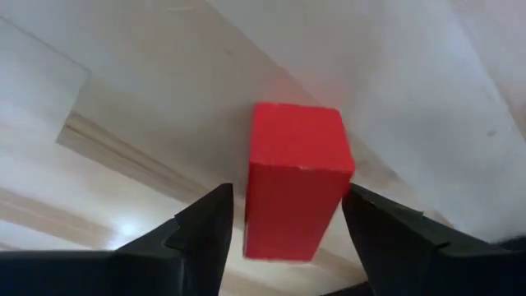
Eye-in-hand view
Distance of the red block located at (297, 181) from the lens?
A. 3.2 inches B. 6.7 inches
A
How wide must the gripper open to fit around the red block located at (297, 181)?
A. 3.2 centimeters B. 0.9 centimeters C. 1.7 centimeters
A
